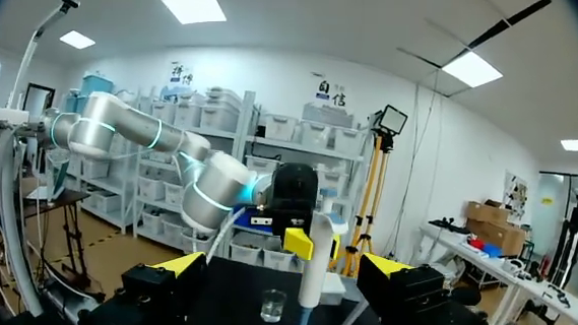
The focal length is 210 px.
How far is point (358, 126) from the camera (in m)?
2.384
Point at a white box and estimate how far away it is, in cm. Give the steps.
Position in the image: (278, 126)
Edge pixels: (265, 126), (294, 129)
Size in pixels = sqrt((294 - 265)**2 + (129 - 126)**2) = 29 px
True size ~ 26.8 cm
Distance from the camera = focal length * true size / size in pixels = 210 * 26.8 / 29 = 194.1 cm
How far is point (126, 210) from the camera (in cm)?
216.3
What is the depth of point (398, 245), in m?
2.502
